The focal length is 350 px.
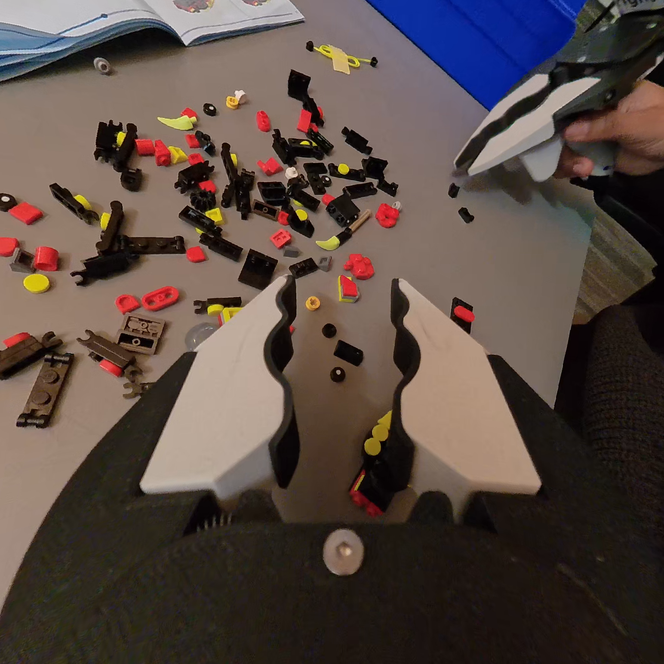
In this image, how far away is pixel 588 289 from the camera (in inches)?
66.84

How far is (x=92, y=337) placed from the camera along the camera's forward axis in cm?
14.8

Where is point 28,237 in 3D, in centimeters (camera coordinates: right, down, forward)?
(-13.2, -4.2, 15.8)

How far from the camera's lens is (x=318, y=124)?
0.848ft

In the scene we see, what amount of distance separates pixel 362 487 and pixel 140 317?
126 millimetres

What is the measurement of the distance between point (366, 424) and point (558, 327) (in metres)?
0.205

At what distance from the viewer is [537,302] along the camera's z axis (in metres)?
0.283

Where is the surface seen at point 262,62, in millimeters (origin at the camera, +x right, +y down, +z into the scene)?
(-53, -210, 261)

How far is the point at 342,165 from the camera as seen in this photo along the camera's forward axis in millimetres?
244

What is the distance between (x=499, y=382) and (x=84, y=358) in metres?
0.157

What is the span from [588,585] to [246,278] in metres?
0.172

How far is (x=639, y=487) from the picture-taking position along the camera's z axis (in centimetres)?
18.6

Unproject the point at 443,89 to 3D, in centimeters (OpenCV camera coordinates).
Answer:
(12.4, -26.7, 36.1)

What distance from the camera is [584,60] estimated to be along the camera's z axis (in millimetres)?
243

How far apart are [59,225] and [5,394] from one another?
3.05 inches

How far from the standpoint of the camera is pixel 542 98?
0.265 m

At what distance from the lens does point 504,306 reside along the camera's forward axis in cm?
26.5

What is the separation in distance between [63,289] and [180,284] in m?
0.046
